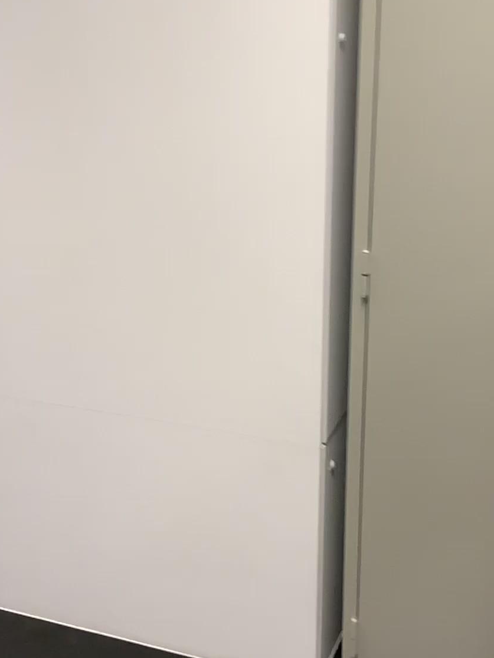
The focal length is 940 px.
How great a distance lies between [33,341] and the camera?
2.08 meters

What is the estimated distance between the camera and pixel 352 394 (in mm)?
1819

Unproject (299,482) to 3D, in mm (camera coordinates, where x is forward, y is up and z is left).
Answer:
(1950, -318, -109)

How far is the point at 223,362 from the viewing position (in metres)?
1.93

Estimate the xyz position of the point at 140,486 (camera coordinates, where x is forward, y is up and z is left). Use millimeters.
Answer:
(2105, -352, 238)

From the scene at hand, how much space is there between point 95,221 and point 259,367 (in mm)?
451

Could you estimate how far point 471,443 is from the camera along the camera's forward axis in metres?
1.76

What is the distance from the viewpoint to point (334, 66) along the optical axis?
165cm

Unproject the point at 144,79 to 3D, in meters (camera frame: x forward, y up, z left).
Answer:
(1.79, 0.48, 0.20)

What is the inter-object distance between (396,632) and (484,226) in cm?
88

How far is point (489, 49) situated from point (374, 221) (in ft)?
1.18

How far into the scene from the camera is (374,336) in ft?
5.80

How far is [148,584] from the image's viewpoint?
2180mm

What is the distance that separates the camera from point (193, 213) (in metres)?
1.85

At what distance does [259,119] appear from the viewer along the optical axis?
1.74 metres
